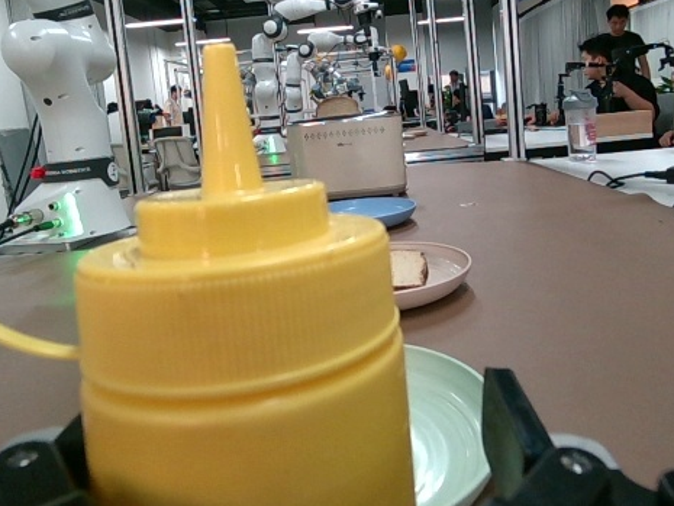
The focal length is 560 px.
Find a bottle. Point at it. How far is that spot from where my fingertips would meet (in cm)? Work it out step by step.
Where the fingertips would meet: pixel (323, 379), depth ≈ 16.4 cm
Bottle: pixel (250, 361), depth ≈ 8.5 cm
Ahead = object depth − fingertip depth = 8.5 − 16.4 = -7.9 cm
Right of the fingertips ≈ -0.6 cm
Down from the fingertips ≈ -3.1 cm
Straight-line distance = √(ahead² + right² + down²) = √((-7.9)² + (-0.6)² + (-3.1)²) = 8.5 cm
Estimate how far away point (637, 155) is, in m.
1.555
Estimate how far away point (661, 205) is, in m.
0.881
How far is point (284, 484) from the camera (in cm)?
8.6
